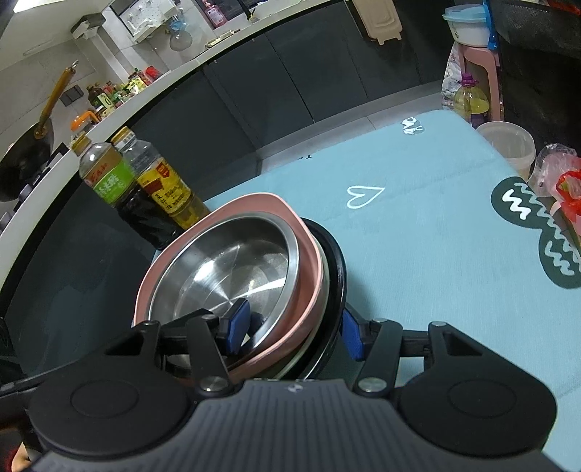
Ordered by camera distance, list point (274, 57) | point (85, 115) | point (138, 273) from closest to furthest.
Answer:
point (138, 273)
point (85, 115)
point (274, 57)

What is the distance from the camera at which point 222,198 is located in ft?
1.548

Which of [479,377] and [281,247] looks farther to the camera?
[281,247]

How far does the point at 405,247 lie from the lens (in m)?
0.243

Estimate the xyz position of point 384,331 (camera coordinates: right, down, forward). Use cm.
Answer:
(3.1, 3.1, 8.6)

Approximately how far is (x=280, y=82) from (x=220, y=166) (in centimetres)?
57.9

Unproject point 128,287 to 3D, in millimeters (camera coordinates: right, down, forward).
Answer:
(-359, 101, 506)

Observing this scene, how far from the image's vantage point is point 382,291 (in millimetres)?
227

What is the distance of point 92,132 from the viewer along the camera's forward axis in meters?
0.464

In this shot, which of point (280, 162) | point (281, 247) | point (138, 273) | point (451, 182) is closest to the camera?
point (281, 247)

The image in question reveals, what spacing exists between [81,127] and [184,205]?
946 mm

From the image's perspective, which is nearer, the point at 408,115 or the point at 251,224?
the point at 251,224

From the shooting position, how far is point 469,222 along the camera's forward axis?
0.221 m

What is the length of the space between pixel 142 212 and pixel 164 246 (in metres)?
0.077

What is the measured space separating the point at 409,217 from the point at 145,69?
1813mm

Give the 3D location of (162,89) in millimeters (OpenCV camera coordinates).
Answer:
(-469, -544, 773)

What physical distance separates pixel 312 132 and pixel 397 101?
529 mm

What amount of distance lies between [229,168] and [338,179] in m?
0.921

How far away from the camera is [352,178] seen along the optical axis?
0.340m

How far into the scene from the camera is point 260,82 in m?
1.229

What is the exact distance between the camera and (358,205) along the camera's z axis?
306 millimetres

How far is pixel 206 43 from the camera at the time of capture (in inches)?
55.05
